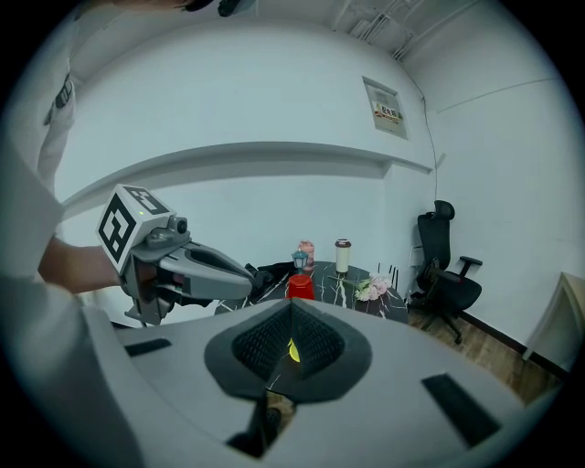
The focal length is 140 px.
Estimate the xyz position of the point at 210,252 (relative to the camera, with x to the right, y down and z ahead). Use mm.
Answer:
(-112, 29, 175)

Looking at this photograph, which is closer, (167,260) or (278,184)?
(167,260)

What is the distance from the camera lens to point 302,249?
0.800m

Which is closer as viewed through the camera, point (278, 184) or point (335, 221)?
point (278, 184)

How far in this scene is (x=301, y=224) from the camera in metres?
0.945

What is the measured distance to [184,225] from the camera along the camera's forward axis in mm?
156

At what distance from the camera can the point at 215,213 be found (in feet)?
2.686

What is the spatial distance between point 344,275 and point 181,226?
76.2 centimetres

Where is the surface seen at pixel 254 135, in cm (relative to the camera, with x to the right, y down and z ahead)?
(-19.7, -52.3, 64.6)

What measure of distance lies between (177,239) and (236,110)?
849mm

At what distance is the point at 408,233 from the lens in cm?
105.5

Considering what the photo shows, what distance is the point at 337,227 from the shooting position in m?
1.006

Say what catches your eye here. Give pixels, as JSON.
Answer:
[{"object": "yellow cup", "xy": [292, 349]}]

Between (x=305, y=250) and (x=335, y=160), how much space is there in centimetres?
69.5

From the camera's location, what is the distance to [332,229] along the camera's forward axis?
3.280 feet

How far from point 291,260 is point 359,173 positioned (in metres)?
0.862

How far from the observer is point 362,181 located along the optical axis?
3.251 feet
